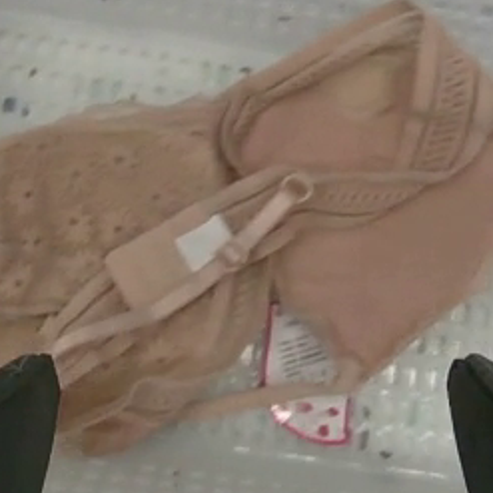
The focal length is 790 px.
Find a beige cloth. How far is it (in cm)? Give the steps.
Location: (364, 168)
Edge pixels: (187, 102), (291, 397)
Apparent size = sqrt((291 - 187)^2 + (397 - 102)^2) = 313 px
True size: about 13.0 cm
Distance from the camera = focal length * true size / apparent size = 790 * 13.0 / 313 = 32.8 cm
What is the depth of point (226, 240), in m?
0.316
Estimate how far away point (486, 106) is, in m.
0.304
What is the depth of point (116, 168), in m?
0.318
